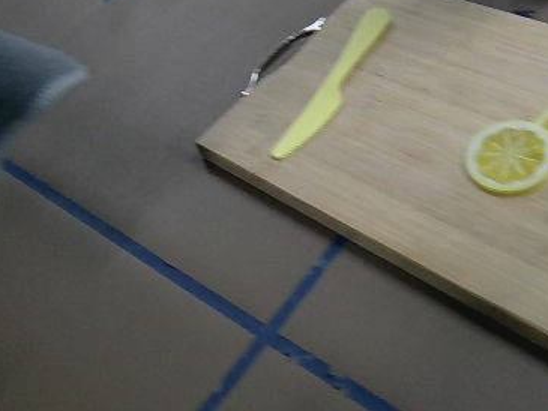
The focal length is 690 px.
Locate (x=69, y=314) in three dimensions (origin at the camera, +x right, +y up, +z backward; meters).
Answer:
(-0.142, -0.076, -0.486)

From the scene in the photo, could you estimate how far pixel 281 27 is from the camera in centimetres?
63.8

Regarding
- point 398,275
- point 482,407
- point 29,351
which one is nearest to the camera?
point 482,407

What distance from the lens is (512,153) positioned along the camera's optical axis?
1.505ft

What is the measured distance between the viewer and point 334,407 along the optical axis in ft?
1.313

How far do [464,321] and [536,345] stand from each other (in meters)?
0.042

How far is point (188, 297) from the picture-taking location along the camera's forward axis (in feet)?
1.545

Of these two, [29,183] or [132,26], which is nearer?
[29,183]

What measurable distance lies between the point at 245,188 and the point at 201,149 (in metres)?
0.051

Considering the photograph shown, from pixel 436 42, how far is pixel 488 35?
0.133ft

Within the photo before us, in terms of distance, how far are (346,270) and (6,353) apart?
238 millimetres

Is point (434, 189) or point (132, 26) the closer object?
point (434, 189)

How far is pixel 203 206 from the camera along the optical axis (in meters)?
0.520

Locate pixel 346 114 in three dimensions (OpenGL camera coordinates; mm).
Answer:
(55, 69, -524)

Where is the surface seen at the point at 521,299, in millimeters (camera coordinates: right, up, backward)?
(142, -54, -398)

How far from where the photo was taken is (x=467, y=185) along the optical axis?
0.457 metres

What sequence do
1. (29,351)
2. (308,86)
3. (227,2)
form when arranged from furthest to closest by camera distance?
(227,2) > (308,86) > (29,351)

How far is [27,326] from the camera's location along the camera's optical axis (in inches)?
19.22

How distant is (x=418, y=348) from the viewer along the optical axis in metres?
0.410

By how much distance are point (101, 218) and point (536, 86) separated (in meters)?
0.339

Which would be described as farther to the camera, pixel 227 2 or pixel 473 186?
pixel 227 2

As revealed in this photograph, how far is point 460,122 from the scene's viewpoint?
0.492 meters

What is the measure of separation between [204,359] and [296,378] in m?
0.062
